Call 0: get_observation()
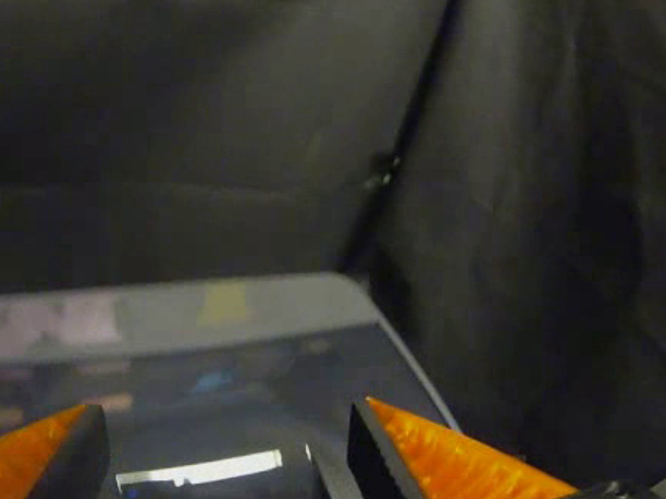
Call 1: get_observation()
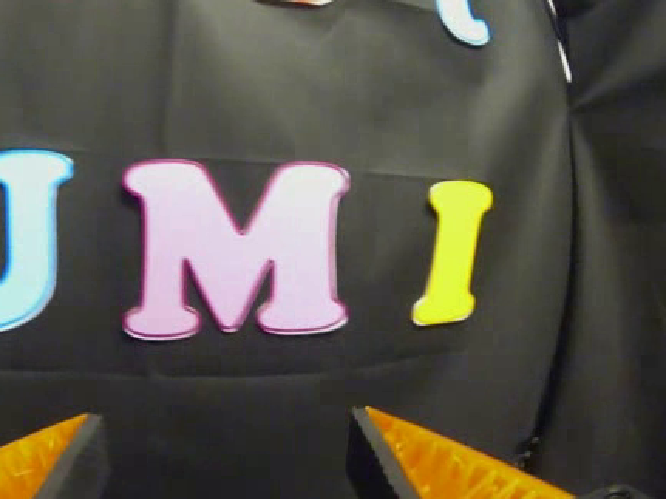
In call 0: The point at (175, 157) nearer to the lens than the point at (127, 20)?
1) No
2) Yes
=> 1
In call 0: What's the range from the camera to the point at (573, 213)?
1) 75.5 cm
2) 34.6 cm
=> 1
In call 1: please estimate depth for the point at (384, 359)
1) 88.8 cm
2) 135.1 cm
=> 1
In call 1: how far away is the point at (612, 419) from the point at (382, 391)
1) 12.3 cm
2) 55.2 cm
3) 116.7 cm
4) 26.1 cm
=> 2
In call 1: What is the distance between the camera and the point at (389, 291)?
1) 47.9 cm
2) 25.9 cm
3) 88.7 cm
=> 3
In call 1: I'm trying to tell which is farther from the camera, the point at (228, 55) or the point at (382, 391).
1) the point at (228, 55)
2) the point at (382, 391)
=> 2
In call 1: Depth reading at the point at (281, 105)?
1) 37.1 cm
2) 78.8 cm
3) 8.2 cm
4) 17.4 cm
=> 2
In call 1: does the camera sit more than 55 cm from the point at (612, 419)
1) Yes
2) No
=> 1
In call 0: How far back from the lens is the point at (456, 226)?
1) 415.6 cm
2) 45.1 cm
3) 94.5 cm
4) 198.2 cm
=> 3
